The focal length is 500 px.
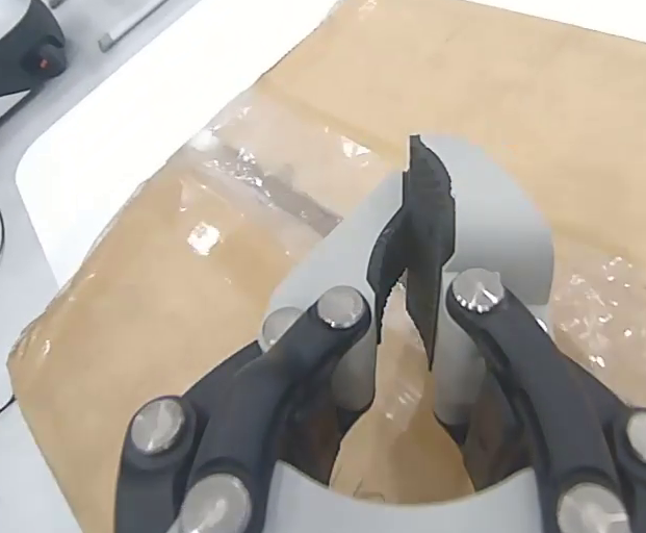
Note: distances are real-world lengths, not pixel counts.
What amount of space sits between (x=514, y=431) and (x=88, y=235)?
0.511 meters

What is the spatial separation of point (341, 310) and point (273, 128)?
14.5 cm

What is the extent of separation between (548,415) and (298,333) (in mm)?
41

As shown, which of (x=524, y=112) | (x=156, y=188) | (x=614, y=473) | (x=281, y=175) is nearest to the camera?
(x=614, y=473)

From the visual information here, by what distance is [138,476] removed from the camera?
75 millimetres

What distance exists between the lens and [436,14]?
0.206 metres

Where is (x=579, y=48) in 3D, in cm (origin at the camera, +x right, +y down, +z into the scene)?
(9.4, -8.0, 16.5)

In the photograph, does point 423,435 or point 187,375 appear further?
point 187,375

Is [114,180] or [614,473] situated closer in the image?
[614,473]

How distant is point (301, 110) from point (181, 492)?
16.8 cm

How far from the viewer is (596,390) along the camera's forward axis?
0.076 meters

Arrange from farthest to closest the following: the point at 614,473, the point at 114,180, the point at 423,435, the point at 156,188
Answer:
the point at 114,180, the point at 156,188, the point at 423,435, the point at 614,473

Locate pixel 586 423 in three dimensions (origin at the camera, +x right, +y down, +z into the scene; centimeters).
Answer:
(3.5, 2.2, 6.7)

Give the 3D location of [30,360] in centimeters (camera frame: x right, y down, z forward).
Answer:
(-11.3, 3.6, 22.2)

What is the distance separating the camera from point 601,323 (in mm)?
125

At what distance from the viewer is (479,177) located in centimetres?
10.0

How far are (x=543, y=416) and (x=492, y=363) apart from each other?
14 millimetres

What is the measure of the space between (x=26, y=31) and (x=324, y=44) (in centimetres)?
197.3

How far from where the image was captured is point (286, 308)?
0.093m

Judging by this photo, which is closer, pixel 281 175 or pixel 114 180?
pixel 281 175

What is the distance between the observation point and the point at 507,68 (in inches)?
6.93

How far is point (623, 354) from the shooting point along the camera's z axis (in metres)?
0.120

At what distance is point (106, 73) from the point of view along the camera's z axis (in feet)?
6.117
